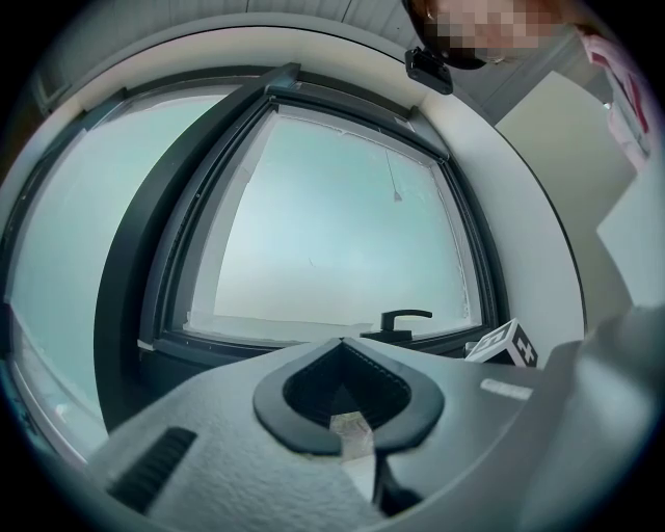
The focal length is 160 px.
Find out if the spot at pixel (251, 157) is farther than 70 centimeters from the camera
Nope
